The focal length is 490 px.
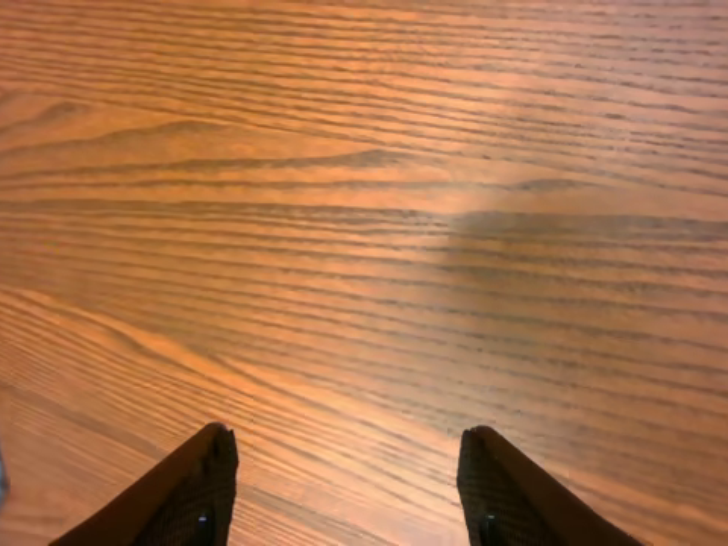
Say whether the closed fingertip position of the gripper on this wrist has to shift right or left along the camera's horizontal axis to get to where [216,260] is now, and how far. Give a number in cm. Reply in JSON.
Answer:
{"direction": "left", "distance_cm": 7.3}

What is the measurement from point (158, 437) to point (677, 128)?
30.1cm

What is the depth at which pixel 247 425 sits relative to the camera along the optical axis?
267 mm

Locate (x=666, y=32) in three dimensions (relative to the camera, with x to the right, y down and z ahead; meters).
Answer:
(0.105, -0.084, 0.173)

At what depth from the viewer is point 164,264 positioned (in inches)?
10.37

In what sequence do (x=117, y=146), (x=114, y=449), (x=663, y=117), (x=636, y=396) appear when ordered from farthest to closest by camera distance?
(x=114, y=449) → (x=117, y=146) → (x=636, y=396) → (x=663, y=117)

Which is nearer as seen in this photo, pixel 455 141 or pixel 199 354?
pixel 455 141

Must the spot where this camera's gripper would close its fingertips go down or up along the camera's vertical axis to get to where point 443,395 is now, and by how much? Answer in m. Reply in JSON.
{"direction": "down", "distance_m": 0.021}

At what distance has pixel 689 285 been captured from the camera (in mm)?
187

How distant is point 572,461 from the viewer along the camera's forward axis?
21.4 centimetres

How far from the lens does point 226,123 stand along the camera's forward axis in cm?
23.4

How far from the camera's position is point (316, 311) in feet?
0.784

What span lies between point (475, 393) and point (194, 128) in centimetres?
18.4

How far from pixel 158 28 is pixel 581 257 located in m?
0.222

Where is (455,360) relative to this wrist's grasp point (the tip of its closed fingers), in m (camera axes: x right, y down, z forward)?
(0.044, 0.004, 0.127)

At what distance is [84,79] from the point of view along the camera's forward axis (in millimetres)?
256

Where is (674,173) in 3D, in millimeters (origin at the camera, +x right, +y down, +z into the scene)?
(112, -36, 181)

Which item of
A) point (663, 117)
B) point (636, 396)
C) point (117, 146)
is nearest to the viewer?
point (663, 117)

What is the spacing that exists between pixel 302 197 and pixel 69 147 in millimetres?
147

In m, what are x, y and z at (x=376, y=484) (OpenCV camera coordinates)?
(0.006, 0.107, 0.248)

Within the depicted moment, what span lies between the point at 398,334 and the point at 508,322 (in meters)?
0.049

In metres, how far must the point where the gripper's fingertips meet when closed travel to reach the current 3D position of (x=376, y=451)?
0.159

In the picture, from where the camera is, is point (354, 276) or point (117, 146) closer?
point (354, 276)

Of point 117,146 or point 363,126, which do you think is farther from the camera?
point 117,146

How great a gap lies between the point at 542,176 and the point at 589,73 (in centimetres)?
4.0

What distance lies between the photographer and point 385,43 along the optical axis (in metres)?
0.204

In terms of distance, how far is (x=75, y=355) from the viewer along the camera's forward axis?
30.0cm
